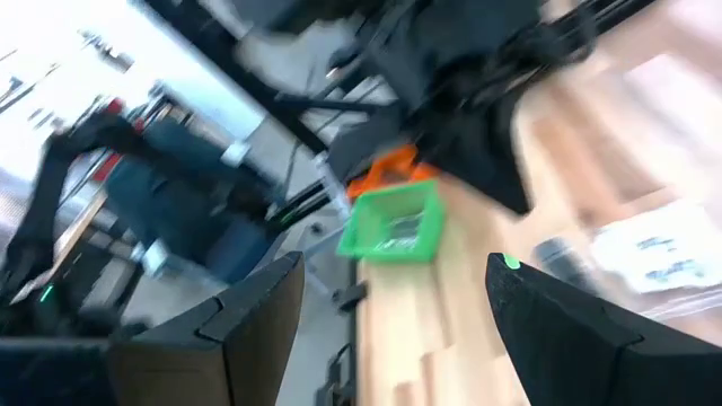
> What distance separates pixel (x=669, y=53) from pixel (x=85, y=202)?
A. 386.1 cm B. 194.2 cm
A.
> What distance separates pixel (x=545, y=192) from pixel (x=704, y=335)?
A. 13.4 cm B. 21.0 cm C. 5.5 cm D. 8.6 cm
B.
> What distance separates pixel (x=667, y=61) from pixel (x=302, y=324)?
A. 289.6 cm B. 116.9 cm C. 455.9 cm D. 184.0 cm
D.
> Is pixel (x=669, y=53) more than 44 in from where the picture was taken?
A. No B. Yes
A.
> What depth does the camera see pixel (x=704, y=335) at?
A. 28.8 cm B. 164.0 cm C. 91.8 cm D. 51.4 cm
A.
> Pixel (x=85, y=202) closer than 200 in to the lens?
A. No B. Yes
B.
